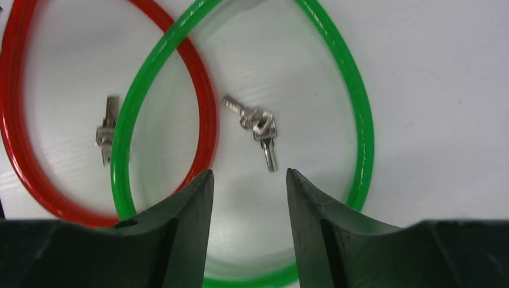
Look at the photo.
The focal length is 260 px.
Give me the fingertip distance to the small key at (266,137). In cm, please. Answer: 5.1 cm
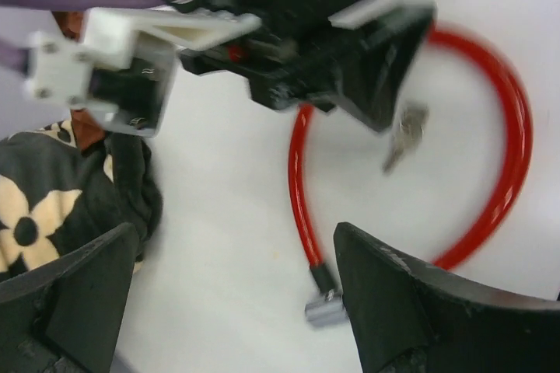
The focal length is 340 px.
Give me the fingertip distance to the thin silver key at (408,134). In cm, please. Answer: 17.1 cm
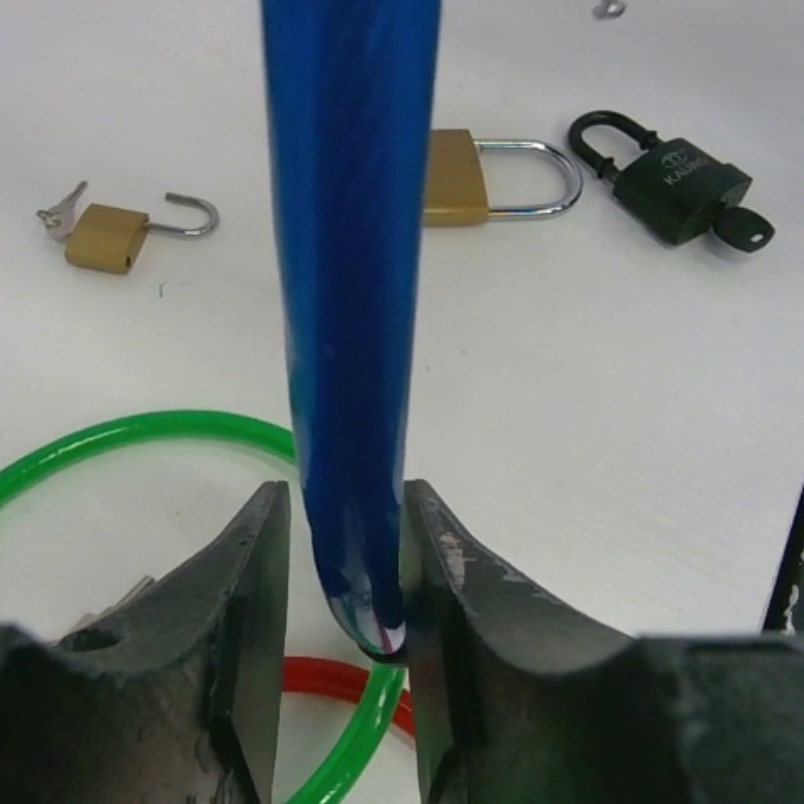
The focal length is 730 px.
Give me the fingertip distance to the brass padlock at (456,188). In cm, please. Answer: 27.6 cm
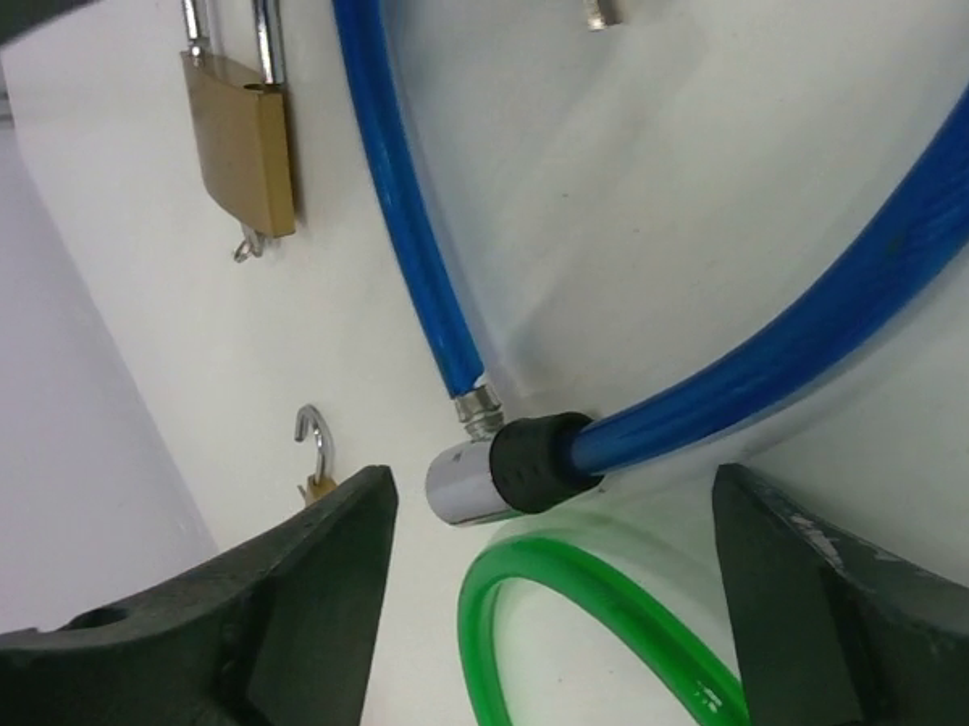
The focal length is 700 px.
Give me the fingertip distance to the brass padlock at (234,92). In cm, please. Answer: 18.6 cm
